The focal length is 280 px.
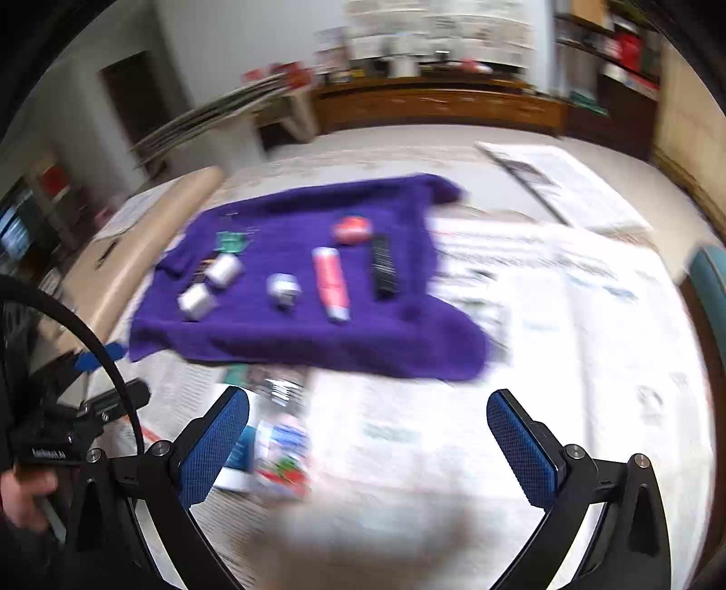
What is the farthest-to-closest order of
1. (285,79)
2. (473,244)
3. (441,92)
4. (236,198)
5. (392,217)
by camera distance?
(441,92)
(285,79)
(236,198)
(392,217)
(473,244)

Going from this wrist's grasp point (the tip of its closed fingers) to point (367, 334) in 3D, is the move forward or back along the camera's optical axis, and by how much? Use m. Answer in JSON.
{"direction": "forward", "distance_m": 0.054}

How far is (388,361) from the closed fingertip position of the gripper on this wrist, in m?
0.062

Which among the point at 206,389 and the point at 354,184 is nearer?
the point at 206,389

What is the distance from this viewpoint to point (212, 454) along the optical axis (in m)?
0.073

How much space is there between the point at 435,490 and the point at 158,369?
0.293 metres

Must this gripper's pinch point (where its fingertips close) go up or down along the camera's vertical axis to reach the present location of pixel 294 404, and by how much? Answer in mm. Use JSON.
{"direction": "down", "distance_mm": 26}

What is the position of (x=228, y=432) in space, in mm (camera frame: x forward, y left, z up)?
(87, 52, -45)

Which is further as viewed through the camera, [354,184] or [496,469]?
[354,184]

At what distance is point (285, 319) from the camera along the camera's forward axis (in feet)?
0.802

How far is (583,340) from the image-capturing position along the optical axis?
18.3 centimetres

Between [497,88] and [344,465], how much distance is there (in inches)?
85.41

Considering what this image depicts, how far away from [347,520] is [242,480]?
7.7 cm

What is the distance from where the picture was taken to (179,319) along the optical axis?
273 millimetres

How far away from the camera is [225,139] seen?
3.734ft

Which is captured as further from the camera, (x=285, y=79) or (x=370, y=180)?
(x=285, y=79)

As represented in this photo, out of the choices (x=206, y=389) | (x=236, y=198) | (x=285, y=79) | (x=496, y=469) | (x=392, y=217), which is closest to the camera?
(x=496, y=469)

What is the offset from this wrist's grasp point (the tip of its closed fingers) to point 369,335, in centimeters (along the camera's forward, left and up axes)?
(5.4, 0.1, 2.0)

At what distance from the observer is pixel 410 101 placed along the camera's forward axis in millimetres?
1514

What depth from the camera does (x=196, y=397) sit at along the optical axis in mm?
214

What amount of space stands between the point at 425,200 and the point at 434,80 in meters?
1.818

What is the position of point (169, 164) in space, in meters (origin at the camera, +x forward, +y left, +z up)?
(1.255, 1.260, 0.922)

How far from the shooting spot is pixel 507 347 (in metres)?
0.197

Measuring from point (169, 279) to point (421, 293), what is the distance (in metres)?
0.319

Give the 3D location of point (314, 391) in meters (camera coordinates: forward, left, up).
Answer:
(0.204, 0.041, -0.062)

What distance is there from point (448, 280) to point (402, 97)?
1.904m

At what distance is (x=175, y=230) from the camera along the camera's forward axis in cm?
42.3
